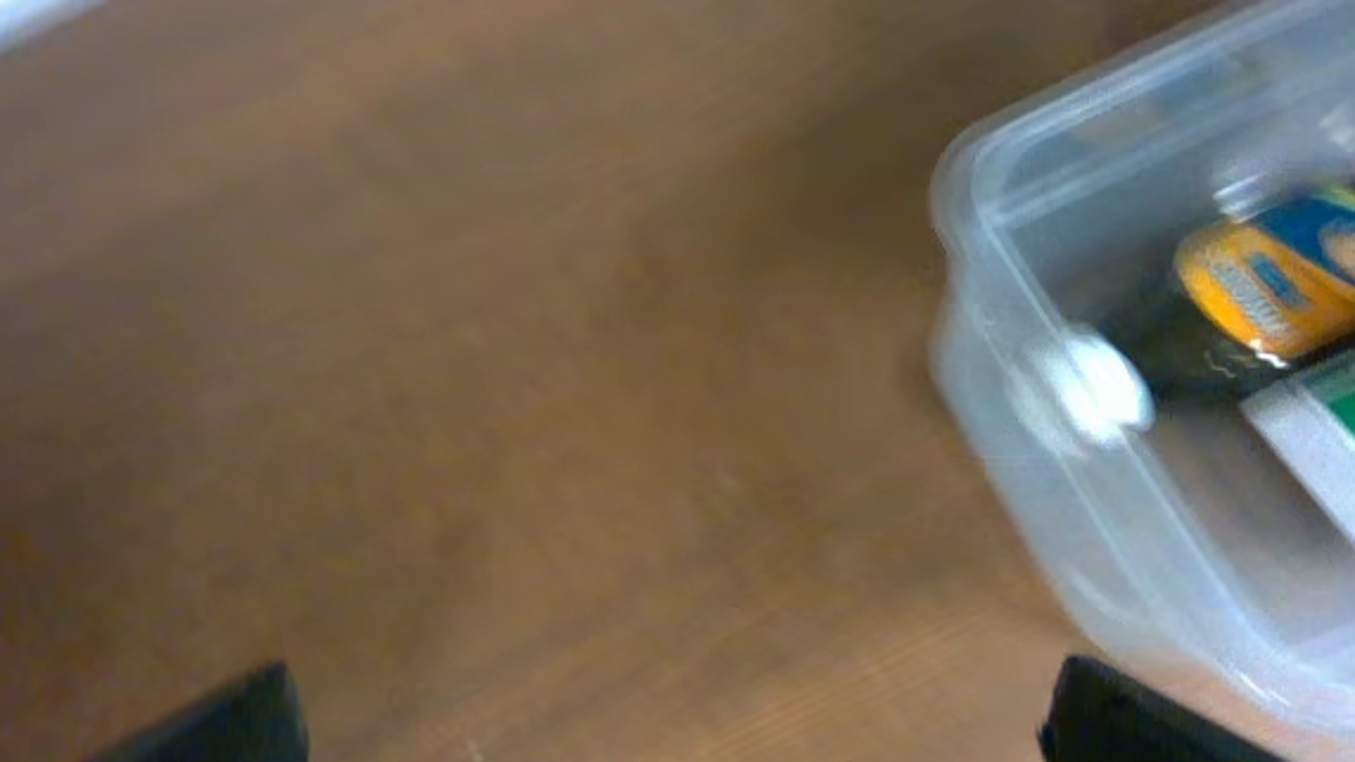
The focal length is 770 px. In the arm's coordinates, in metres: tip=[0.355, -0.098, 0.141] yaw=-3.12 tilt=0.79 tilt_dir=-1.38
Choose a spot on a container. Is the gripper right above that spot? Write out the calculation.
Container: pixel (1199, 561)
Where the gripper would land: (759, 690)
Gap right in the picture: about 0.090 m
Gap up in the picture: about 0.025 m
Picture right, in the arm's axes = (cos(yaw), sin(yaw)) = (cos(-3.12), sin(-3.12)) = (-1.000, -0.022)
Picture up, in the arm's axes = (-sin(yaw), cos(yaw)) = (0.022, -1.000)
Move = gap right * picture right + gap up * picture up = 0.090 * (-1.000, -0.022) + 0.025 * (0.022, -1.000) = (-0.089, -0.027) m
New position = tip + move = (0.355, -0.098) + (-0.089, -0.027) = (0.266, -0.125) m
Distance to move = sqrt((-0.089)^2 + (-0.027)^2) = 0.093 m
Lined up (within 0.02 m)? 0.093 >= 0.02, so no
